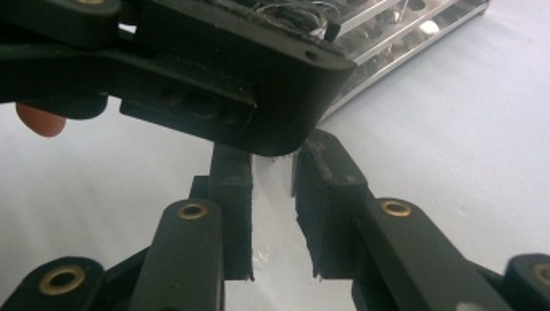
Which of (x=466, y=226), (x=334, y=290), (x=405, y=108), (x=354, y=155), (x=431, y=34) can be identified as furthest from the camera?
(x=431, y=34)

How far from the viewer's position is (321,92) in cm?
6.7

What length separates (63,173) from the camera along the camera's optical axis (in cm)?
20.2

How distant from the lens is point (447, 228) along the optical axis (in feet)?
0.614

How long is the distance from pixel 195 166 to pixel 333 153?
136 millimetres

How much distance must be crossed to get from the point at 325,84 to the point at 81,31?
0.042 meters

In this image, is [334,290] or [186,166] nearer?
[334,290]

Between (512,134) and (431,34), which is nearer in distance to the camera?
(512,134)

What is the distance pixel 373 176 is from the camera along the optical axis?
20.7 centimetres

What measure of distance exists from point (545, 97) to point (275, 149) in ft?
0.841

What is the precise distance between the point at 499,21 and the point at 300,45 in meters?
0.315

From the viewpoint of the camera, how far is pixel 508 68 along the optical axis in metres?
0.270

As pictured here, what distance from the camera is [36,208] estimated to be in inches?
7.32

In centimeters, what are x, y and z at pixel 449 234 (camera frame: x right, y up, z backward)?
(8.8, -4.0, -18.5)

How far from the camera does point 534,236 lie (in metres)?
0.186

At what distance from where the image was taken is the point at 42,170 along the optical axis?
20.3 centimetres

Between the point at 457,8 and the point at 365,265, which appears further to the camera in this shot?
the point at 457,8

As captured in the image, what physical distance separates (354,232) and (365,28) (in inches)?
6.28

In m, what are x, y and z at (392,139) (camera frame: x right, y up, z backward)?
(0.073, 0.010, -0.225)

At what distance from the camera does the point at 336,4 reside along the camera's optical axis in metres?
0.184

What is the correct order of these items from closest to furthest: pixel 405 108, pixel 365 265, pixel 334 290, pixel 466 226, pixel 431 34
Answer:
pixel 365 265 → pixel 334 290 → pixel 466 226 → pixel 405 108 → pixel 431 34

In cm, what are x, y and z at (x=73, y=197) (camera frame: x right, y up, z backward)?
(-11.6, -2.4, -19.2)
